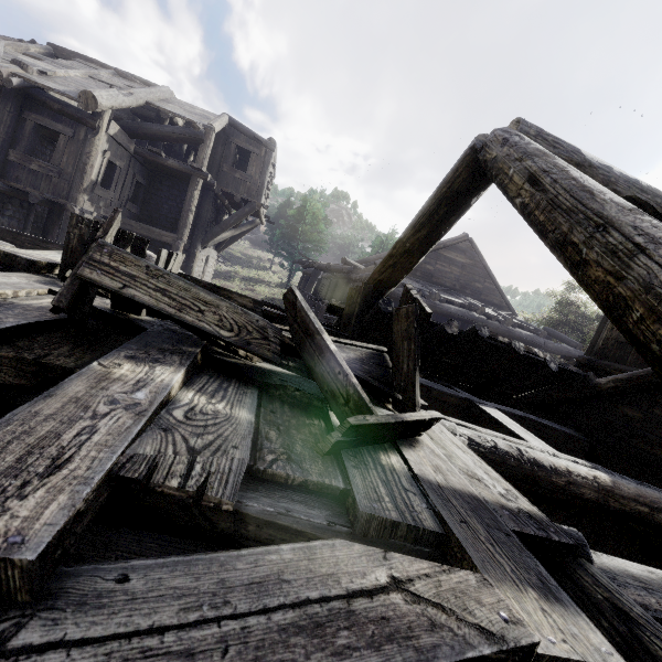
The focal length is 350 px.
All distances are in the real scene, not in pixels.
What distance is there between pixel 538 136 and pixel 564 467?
11.2ft

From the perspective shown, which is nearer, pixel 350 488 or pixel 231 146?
pixel 350 488

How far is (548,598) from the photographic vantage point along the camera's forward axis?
1.19 metres

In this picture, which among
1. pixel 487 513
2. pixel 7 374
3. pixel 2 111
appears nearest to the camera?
pixel 7 374

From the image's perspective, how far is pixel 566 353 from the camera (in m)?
17.5

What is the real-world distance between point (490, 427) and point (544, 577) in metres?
4.06

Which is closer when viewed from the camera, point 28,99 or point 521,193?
point 521,193

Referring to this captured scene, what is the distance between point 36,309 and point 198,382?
111cm

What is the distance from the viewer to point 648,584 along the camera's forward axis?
70.9 inches

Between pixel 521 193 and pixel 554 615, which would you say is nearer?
pixel 554 615

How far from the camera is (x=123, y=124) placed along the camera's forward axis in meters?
12.8

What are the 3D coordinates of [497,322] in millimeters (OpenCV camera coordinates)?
(7886, -399, 16639)

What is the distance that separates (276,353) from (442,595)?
1494 mm

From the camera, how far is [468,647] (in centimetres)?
80

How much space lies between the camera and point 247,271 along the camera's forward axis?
36.8m

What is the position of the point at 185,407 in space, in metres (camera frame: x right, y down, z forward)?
(-0.62, 0.33, 1.54)

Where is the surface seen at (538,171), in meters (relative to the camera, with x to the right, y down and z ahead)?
(1.45, -1.11, 2.41)

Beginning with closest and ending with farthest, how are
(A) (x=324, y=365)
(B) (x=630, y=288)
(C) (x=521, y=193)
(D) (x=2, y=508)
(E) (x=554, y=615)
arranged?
(D) (x=2, y=508), (E) (x=554, y=615), (B) (x=630, y=288), (A) (x=324, y=365), (C) (x=521, y=193)

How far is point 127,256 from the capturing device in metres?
1.79

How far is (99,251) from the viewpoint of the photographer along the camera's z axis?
173 centimetres

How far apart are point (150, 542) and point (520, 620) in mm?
1064

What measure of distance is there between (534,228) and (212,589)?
2.57m

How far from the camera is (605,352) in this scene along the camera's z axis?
9338 millimetres
